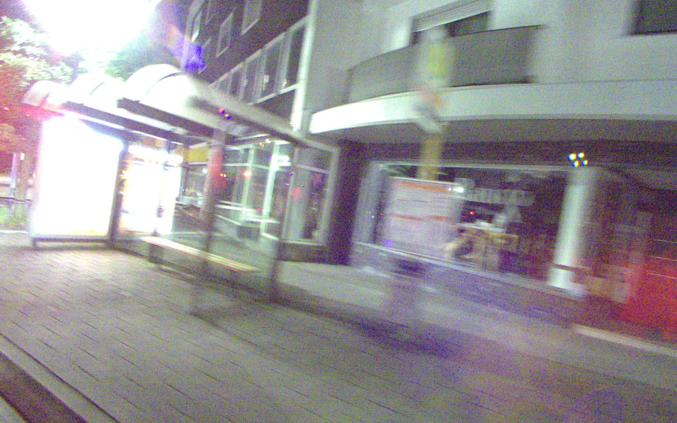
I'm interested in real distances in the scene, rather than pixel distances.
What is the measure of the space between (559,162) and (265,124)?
5.00 metres

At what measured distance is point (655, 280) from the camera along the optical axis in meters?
7.35

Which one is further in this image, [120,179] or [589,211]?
[120,179]

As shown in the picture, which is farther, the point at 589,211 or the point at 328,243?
the point at 328,243

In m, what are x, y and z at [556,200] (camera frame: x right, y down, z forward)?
(8.77, -0.41, 15.00)

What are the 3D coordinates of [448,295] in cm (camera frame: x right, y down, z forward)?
(225, 166, 757)

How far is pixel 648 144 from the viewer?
571 cm

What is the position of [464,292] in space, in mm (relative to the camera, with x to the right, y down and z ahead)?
(2509, 1551, 7387)

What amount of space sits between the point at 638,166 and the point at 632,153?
226mm

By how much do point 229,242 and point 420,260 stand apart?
311 inches

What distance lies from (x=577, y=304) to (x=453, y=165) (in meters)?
3.62

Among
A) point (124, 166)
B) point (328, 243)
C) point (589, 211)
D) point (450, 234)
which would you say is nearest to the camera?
point (450, 234)

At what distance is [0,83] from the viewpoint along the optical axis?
761 cm

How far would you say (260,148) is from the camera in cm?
1192

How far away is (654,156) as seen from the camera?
5.66 m

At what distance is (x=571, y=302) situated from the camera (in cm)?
607

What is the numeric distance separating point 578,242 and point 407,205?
11.8 ft

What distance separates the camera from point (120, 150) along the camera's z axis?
7588 mm

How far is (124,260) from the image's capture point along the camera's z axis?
22.2 ft

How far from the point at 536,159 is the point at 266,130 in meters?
4.86

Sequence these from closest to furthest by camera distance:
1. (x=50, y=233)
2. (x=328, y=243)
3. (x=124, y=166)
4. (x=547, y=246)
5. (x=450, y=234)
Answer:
(x=450, y=234), (x=50, y=233), (x=124, y=166), (x=328, y=243), (x=547, y=246)

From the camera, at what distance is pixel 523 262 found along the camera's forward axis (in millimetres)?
12825

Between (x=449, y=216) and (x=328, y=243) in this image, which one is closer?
(x=449, y=216)
